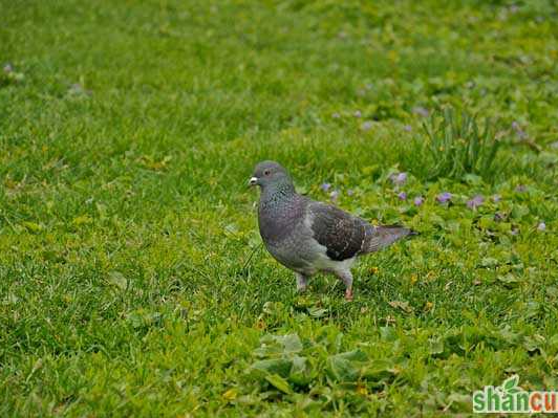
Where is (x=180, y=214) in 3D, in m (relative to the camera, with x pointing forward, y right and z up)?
(12.18, -0.75, -0.04)

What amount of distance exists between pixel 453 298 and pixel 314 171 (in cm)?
419

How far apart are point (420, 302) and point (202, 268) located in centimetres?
149

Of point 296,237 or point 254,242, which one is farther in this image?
point 254,242

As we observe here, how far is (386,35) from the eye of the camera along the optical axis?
74.3 feet

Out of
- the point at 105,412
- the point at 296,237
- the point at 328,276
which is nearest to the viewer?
the point at 105,412

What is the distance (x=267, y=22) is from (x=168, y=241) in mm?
12274

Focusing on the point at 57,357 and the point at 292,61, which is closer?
the point at 57,357

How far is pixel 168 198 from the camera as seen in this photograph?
12.6m

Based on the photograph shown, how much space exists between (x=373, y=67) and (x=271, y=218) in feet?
34.0

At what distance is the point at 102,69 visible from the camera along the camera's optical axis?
17998 millimetres

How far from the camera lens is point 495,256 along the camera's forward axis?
11420 millimetres

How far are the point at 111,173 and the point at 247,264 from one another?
3.21m

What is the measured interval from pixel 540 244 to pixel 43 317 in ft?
14.6

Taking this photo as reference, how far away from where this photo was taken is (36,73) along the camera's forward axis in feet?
56.0

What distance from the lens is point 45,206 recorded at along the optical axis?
11.9 meters

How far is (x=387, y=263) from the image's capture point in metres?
11.2

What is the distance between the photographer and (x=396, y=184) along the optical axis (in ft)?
44.0

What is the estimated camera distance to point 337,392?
7651 millimetres

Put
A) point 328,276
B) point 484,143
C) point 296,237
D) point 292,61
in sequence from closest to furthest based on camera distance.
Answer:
1. point 296,237
2. point 328,276
3. point 484,143
4. point 292,61

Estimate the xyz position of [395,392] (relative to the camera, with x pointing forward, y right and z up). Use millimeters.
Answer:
(7778, 570, -895)

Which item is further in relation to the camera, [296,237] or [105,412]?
[296,237]

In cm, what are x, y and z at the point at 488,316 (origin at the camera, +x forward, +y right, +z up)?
(953, 125, -65)
